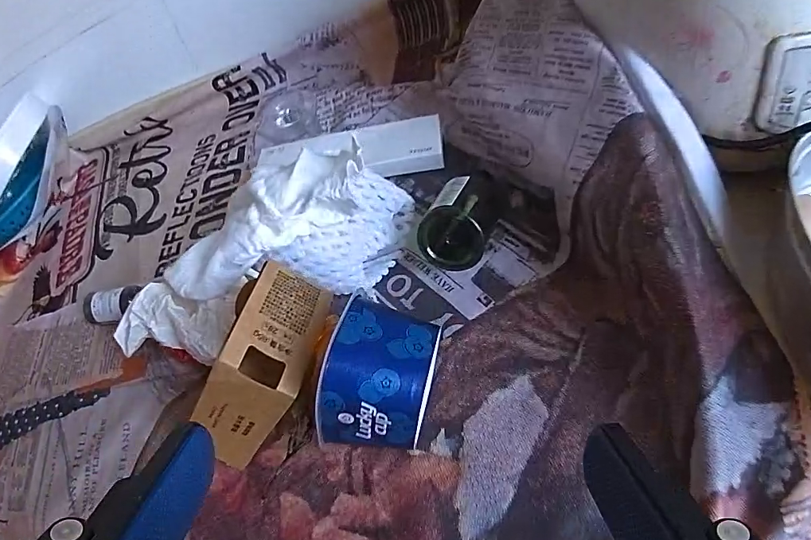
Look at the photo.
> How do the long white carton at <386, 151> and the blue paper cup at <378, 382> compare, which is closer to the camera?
The closer one is the blue paper cup.
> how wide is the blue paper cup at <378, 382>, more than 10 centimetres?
nope
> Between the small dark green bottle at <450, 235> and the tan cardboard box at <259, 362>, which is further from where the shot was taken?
The small dark green bottle is the more distant one.
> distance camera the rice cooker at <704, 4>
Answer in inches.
Maybe 7.5 inches.
